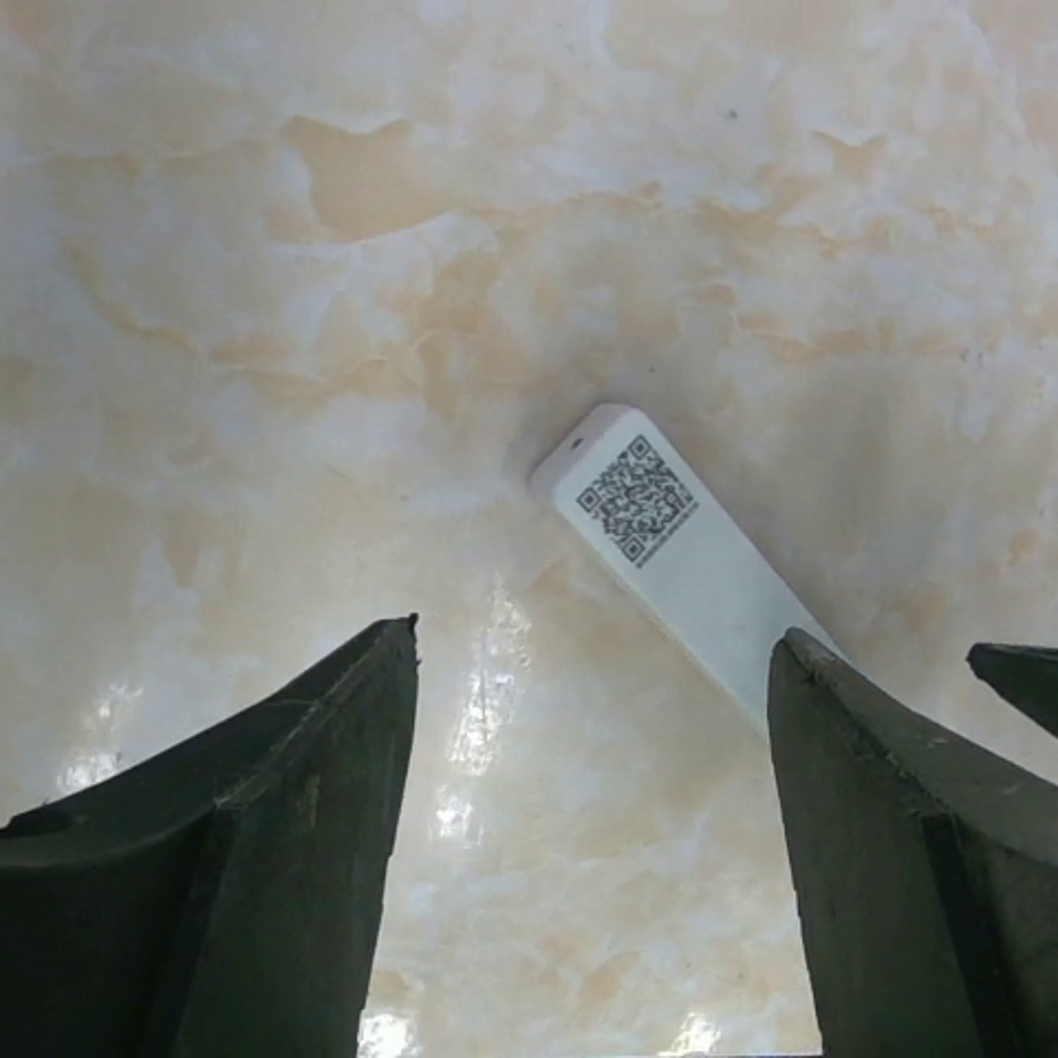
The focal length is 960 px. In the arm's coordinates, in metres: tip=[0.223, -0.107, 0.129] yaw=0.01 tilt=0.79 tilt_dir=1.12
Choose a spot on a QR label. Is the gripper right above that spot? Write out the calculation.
QR label: pixel (635, 497)
Where the gripper would land: (400, 528)
Offset right in the picture ≈ 0.061 m
Offset up in the picture ≈ 0.008 m
Picture right, in the arm's axes = (cos(yaw), sin(yaw)) = (cos(0.01), sin(0.01)) = (1.000, 0.010)
Picture up, in the arm's axes = (-sin(yaw), cos(yaw)) = (-0.010, 1.000)
Move = offset right · picture right + offset up · picture up = 0.061 · (1.000, 0.010) + 0.008 · (-0.010, 1.000) = (0.061, 0.009) m
Target = tip + move = (0.223, -0.107) + (0.061, 0.009) = (0.284, -0.098) m
Distance to move = √(0.061² + 0.009²) = 0.062 m
Lined up (within 0.02 m)? 0.062 ≥ 0.02, so no
